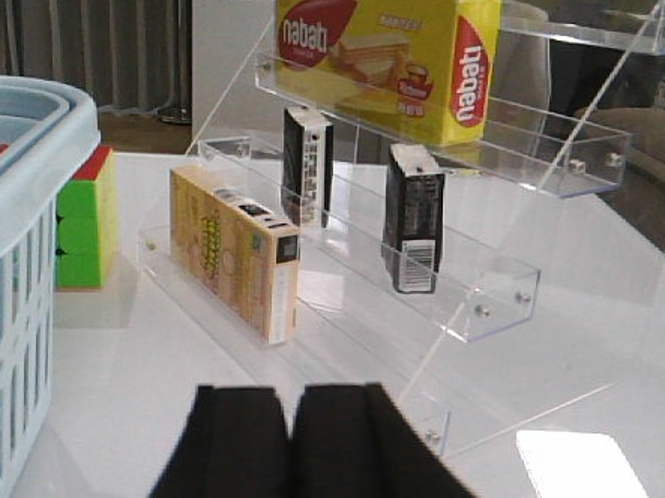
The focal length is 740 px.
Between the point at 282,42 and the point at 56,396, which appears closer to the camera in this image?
the point at 56,396

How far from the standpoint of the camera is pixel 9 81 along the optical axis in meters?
0.38

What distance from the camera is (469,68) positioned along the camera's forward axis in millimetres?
453

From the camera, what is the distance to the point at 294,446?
102 millimetres

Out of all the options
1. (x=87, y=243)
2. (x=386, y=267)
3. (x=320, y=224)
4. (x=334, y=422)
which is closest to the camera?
(x=334, y=422)

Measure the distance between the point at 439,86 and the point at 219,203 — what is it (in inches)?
6.70

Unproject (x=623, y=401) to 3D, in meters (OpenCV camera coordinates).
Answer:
(0.185, 0.097, 0.493)

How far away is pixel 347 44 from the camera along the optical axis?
51.3cm

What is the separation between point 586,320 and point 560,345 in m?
0.05

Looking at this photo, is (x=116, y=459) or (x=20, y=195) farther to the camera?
(x=116, y=459)

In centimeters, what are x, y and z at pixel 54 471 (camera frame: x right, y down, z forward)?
(-14.5, 11.6, 37.9)

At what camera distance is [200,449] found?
0.10m

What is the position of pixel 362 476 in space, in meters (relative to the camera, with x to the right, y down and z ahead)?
(0.004, 0.029, 0.095)

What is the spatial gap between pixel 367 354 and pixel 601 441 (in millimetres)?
153

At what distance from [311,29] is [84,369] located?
289mm

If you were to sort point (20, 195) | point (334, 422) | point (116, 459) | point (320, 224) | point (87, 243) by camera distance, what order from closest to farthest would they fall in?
1. point (334, 422)
2. point (20, 195)
3. point (116, 459)
4. point (320, 224)
5. point (87, 243)

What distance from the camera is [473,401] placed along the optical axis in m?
0.47

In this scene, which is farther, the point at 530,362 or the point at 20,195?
the point at 530,362

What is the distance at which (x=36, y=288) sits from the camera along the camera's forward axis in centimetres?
33.9

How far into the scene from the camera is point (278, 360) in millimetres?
496

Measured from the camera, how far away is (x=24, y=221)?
0.799ft

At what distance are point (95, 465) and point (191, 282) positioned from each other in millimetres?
210

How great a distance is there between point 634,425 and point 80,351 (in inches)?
13.90
